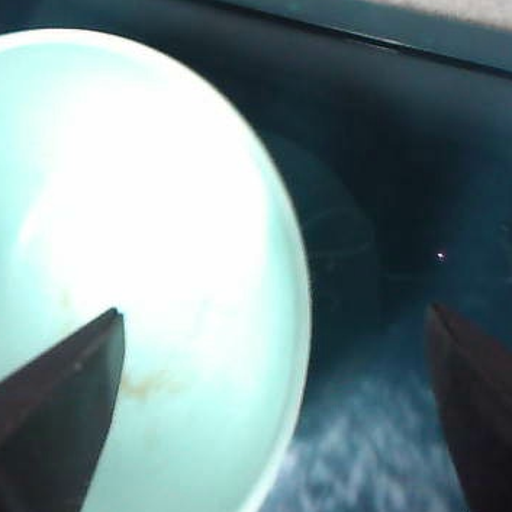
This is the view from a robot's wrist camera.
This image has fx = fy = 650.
the move, not forward, that aims the claw at the dark rectangular plate near <493, 189>? Roughly is fine.
right by 6 centimetres, then up by 1 centimetre

In this image, how far are the gripper's fingertips from the teal-green bowl near <16, 261>? Roughly is fine.
around 10 centimetres

What's the camera's distance to the dark rectangular plate near <493, 189>? Roughly is fine.
around 17 centimetres

